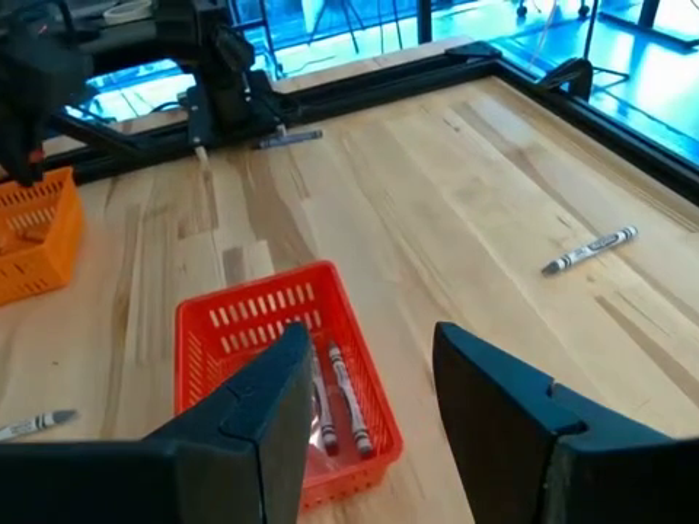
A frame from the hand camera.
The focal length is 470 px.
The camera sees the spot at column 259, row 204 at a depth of 50.5 centimetres.
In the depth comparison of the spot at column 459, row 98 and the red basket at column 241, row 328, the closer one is the red basket at column 241, row 328.
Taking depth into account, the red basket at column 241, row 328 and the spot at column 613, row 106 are 251.8 centimetres apart.
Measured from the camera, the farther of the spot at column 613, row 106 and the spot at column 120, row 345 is the spot at column 613, row 106.
